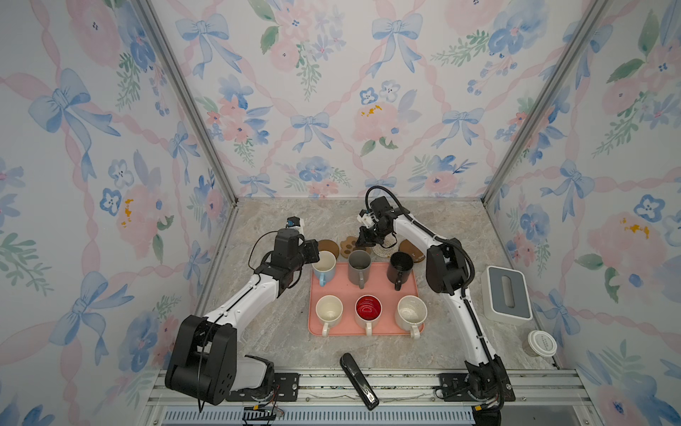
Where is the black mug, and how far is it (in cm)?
(399, 268), 97.0 cm
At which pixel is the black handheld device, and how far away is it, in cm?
(359, 382), 72.3 cm
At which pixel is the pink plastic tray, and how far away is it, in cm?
(379, 285), 95.3 cm
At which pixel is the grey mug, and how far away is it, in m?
(359, 262), 0.918 m
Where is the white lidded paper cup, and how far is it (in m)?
(543, 343), 0.773 m
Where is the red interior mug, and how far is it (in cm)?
(369, 309), 88.5 cm
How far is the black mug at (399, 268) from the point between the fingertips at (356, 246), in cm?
19.4
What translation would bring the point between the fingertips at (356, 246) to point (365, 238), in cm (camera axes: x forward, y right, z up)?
-9.9, 2.8, 3.6
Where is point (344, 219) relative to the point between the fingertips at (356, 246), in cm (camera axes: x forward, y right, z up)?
9.7, -4.7, 11.0
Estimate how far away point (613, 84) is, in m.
0.68
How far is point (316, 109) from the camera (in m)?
0.95
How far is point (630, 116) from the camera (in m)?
0.64
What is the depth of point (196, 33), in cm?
76.2
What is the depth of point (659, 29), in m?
0.58
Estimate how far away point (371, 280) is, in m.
0.97
